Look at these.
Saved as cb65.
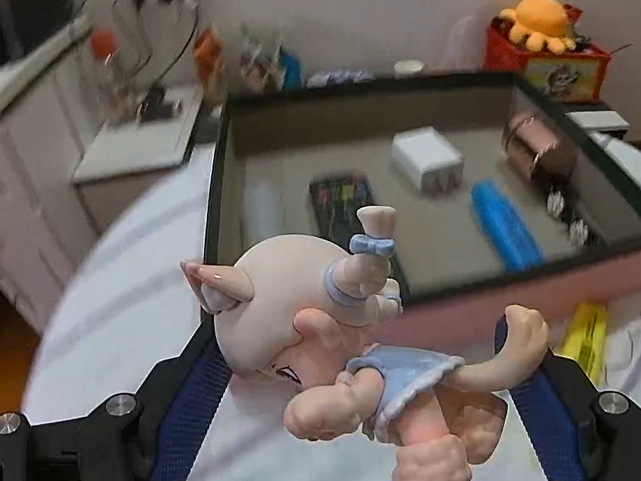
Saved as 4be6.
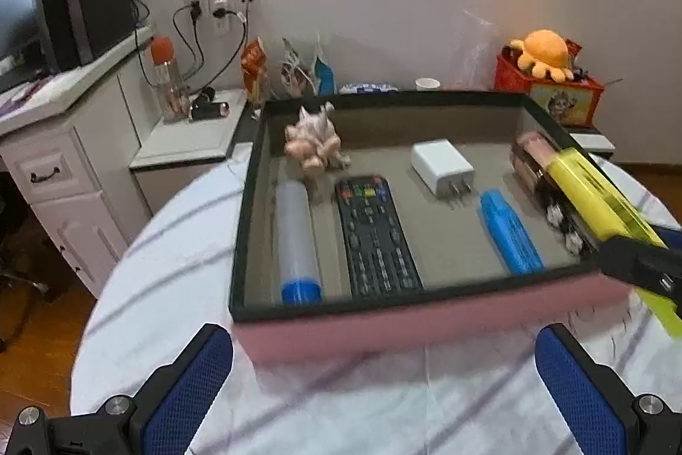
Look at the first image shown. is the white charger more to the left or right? right
